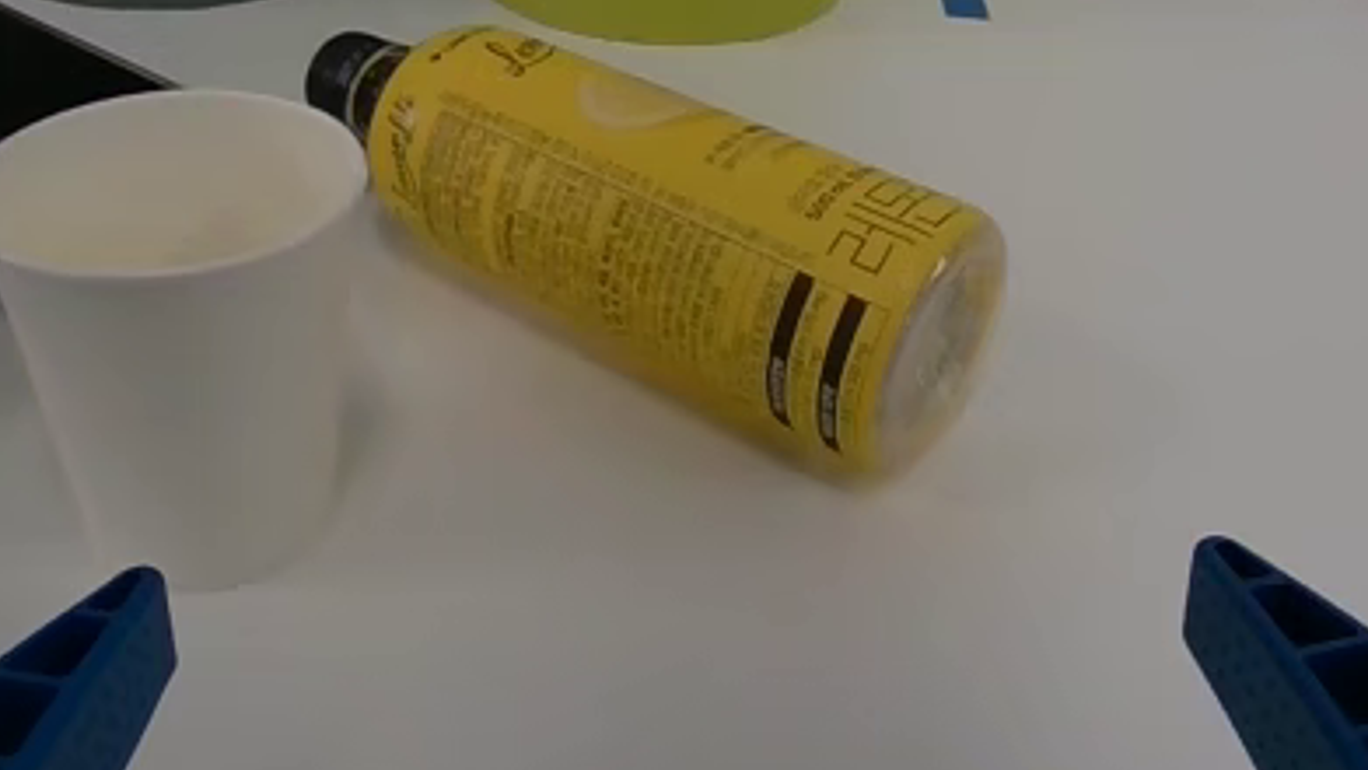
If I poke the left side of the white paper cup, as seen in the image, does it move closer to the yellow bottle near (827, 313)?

yes

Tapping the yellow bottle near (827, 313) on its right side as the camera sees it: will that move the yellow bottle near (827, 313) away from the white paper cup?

no

